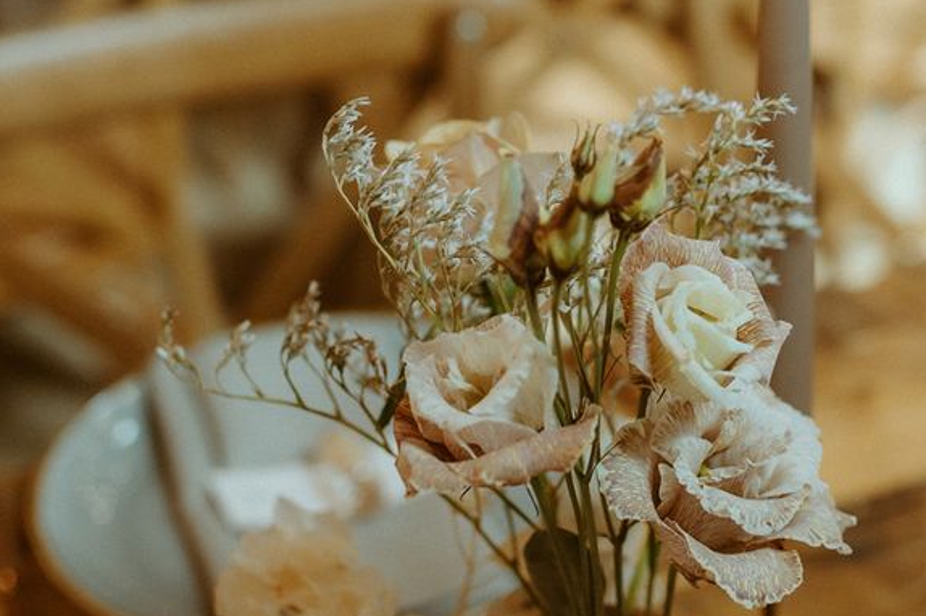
**What's the actual width across the cream rose near (726, 489)?**
68 mm.

**Which is farther out, the white plate near (147, 542) or the flower arrangement near (531, 420)?**
The white plate.

**Depth reading at the cream rose near (726, 489)?**
636 mm.

